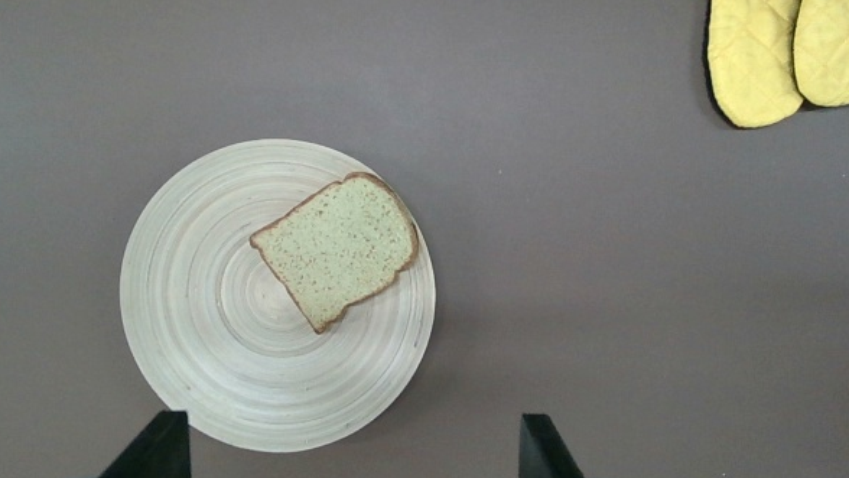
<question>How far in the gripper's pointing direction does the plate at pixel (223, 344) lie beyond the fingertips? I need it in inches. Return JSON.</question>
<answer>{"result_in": 15.3}</answer>
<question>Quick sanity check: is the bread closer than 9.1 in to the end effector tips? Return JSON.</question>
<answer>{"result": false}</answer>
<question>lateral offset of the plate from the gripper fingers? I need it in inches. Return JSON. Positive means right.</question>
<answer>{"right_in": -6.3}</answer>
